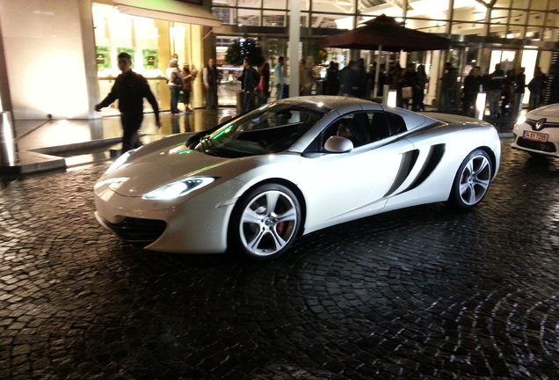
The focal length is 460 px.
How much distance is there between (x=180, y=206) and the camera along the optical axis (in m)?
3.58

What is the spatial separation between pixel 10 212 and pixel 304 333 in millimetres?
3899

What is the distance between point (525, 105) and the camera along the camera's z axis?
2205 cm

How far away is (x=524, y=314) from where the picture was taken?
3301mm

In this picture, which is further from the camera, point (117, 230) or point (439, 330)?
point (117, 230)

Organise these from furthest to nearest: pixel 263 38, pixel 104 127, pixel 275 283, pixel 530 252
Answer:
pixel 263 38, pixel 104 127, pixel 530 252, pixel 275 283

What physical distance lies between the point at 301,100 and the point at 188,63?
527 inches

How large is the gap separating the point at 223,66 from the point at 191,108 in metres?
2.57

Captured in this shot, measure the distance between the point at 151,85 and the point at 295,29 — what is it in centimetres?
803

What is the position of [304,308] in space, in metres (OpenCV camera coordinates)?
(0.18, 0.84, 3.29)

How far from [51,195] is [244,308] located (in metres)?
3.79

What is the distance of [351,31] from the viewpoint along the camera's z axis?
11.2 metres

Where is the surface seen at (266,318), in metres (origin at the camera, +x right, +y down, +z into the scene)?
(-0.09, 0.88, 3.14)

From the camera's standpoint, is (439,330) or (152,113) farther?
(152,113)

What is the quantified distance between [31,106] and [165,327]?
1204cm

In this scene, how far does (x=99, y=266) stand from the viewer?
3875 mm

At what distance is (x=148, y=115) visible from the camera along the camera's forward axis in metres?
15.3

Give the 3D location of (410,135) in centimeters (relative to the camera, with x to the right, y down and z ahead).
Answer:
(140, -57, 489)

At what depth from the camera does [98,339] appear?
285 cm

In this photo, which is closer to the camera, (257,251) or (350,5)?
(257,251)

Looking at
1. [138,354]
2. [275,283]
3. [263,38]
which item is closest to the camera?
[138,354]

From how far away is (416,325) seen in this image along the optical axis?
312 cm

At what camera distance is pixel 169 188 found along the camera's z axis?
3705 mm
